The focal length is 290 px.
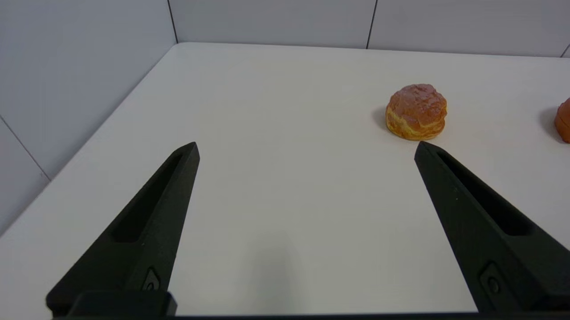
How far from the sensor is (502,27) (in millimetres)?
568

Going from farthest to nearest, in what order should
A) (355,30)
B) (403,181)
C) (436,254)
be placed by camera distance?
1. (355,30)
2. (403,181)
3. (436,254)

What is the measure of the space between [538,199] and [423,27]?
415 mm

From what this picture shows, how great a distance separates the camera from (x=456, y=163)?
4.06 inches

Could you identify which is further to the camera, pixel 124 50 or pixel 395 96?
pixel 124 50

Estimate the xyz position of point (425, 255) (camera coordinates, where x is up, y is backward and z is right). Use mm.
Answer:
(-80, -250, 119)

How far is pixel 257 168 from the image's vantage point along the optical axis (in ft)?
1.068

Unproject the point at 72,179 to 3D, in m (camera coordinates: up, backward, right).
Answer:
(-0.017, -0.308, -0.234)

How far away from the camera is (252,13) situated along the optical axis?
0.564 metres

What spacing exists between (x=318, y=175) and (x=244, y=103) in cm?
17.8

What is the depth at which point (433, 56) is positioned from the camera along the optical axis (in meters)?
0.584

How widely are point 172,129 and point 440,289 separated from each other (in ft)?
1.133

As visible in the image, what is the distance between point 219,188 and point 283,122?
14.0cm

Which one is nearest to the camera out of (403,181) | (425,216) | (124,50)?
(425,216)

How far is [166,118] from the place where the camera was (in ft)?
1.293

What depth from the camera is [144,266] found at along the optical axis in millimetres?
71

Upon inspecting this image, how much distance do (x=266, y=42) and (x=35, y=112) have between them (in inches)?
16.80

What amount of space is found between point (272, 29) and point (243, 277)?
508 millimetres

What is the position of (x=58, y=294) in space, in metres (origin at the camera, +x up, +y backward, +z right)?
(-0.028, -0.060, -0.049)

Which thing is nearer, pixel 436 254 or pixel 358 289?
pixel 358 289

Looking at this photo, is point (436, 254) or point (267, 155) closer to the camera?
point (436, 254)

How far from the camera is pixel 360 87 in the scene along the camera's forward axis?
474mm

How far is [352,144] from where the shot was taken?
36.2cm
